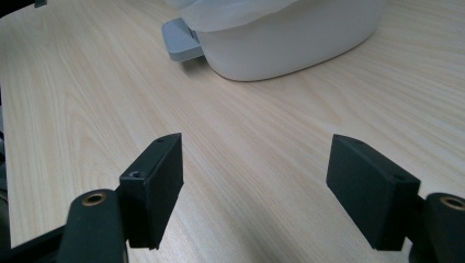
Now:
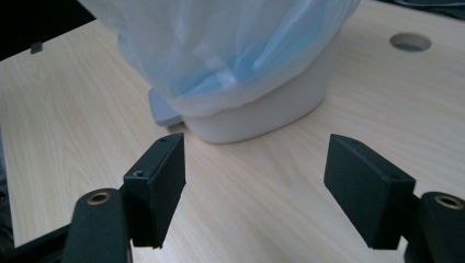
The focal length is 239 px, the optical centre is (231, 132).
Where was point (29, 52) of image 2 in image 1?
[32, 6]
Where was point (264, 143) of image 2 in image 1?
[303, 79]
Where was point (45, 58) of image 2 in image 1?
[49, 11]
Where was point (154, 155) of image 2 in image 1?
on the gripper
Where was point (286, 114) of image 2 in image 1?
[333, 42]
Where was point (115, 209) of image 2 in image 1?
on the gripper
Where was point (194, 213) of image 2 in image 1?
[218, 156]
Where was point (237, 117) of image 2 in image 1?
[273, 38]
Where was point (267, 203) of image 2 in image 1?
[311, 144]
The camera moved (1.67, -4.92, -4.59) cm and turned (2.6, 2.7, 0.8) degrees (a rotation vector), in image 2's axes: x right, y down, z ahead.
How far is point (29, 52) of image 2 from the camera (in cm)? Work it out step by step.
Match in image 1: (32, 6)
Lens distortion: small
With the camera's turn undone = (32, 6) rotated by (-2.6, -2.7, -0.8) degrees = (15, 18)
Disparity in y = 18 - 52 = -34 px
Pixels from centre = 18 - 132 = -114 px
Depth = (focal length * move down - pixels from centre * move ahead) / disparity = (239 * (-4.92) - (-114) * (-4.59)) / (-34) = (-1175.88 - 523.26) / (-34) = -1699.14 / (-34) = 50.0 cm
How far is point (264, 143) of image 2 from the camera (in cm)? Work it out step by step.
Match in image 1: (303, 79)
Lens distortion: small
With the camera's turn undone = (303, 79) rotated by (-2.6, -2.7, -0.8) degrees = (290, 90)
Disparity in y = 90 - 143 = -53 px
Pixels from centre = 90 - 132 = -42 px
Depth = (focal length * move down - pixels from centre * move ahead) / disparity = (239 * (-4.92) - (-42) * (-4.59)) / (-53) = (-1175.88 - 192.78) / (-53) = -1368.66 / (-53) = 25.8 cm
